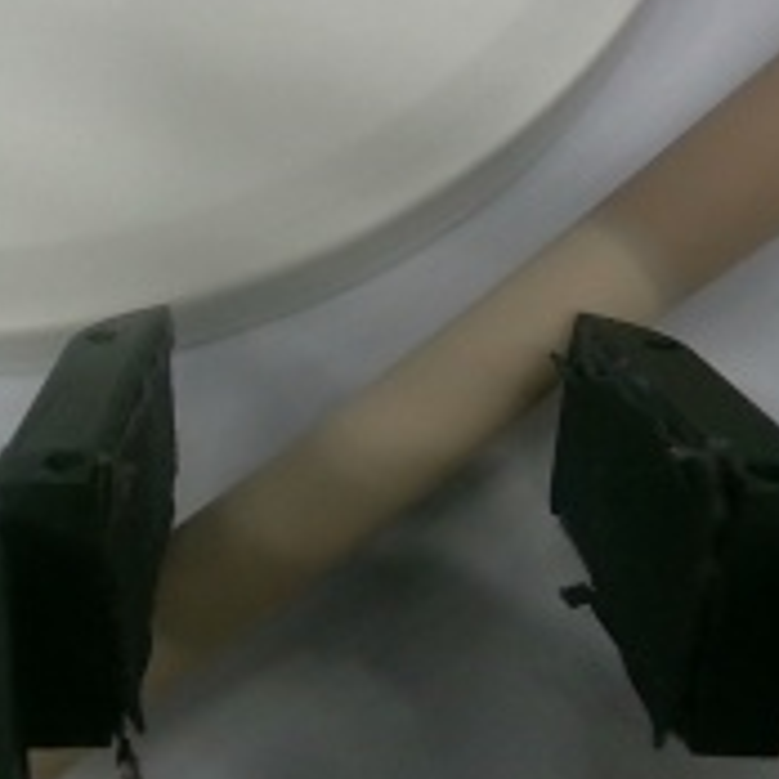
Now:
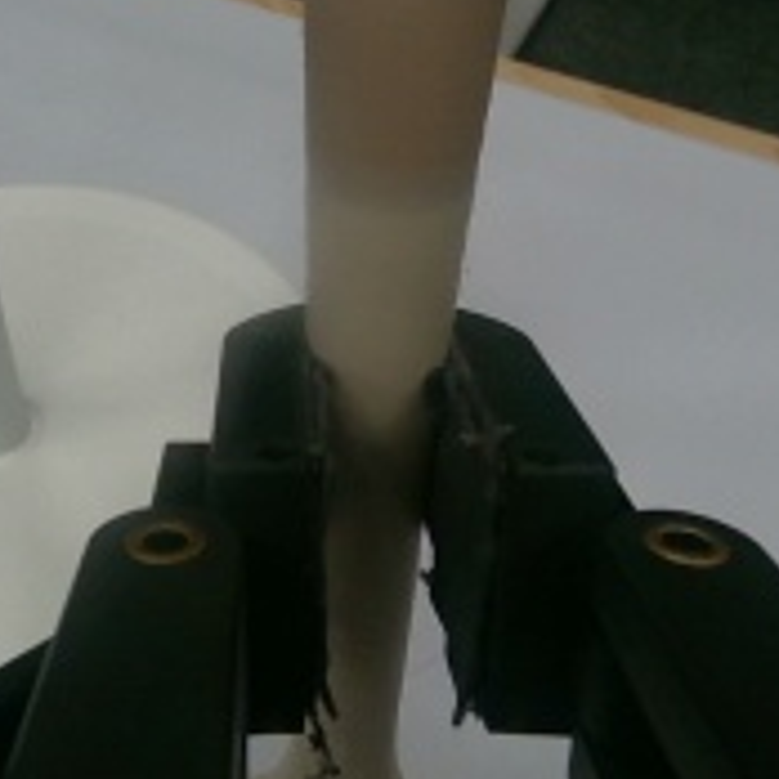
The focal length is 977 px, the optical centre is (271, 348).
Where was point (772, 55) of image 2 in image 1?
out of view
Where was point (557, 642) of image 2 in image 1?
on the gripper
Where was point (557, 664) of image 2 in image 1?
on the gripper
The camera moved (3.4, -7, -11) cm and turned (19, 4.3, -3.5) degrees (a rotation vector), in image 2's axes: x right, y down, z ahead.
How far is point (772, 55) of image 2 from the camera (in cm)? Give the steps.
In image 1: out of view, so can't triangulate
Depth by eye ≈ 155.4 cm
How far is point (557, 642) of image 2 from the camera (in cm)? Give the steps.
In image 1: it moves with the camera, so can't triangulate
Depth by eye ≈ 7.9 cm
